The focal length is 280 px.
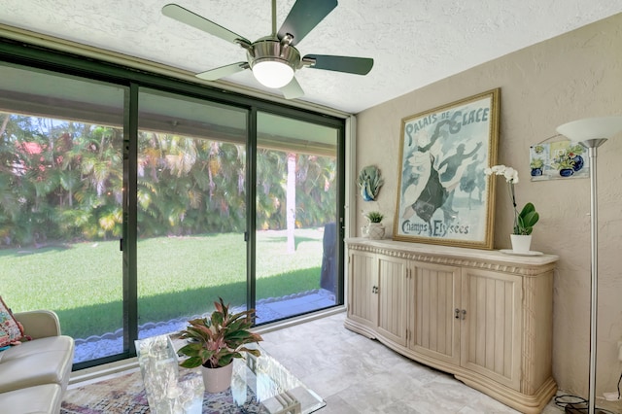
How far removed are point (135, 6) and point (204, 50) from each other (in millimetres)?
547

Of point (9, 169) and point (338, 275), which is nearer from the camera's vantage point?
point (9, 169)

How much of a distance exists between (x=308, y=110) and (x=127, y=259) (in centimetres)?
248

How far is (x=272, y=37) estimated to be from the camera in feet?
4.48

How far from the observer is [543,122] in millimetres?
2115

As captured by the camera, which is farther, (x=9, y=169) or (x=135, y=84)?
(x=135, y=84)

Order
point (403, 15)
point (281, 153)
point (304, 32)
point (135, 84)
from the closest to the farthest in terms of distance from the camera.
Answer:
point (304, 32) < point (403, 15) < point (135, 84) < point (281, 153)

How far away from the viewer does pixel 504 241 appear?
2.29m

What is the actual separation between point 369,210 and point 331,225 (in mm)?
549

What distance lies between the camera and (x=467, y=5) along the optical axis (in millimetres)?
1727

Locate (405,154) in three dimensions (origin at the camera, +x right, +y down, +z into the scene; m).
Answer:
(1.01, -0.57, 3.00)

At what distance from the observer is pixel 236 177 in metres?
2.97

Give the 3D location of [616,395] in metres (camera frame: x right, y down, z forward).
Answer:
(1.95, 1.20, 1.79)

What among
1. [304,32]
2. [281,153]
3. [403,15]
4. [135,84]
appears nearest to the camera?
[304,32]

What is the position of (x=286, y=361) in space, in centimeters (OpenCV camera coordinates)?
(-22, 134, 245)

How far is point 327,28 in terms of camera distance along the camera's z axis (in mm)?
1961

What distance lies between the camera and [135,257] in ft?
7.98

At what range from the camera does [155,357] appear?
5.92ft

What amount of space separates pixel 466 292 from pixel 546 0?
194 centimetres

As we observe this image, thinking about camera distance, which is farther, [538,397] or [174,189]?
[174,189]

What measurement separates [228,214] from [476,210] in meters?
2.33

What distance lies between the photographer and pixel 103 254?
2.35 meters

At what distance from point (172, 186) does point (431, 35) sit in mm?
2482
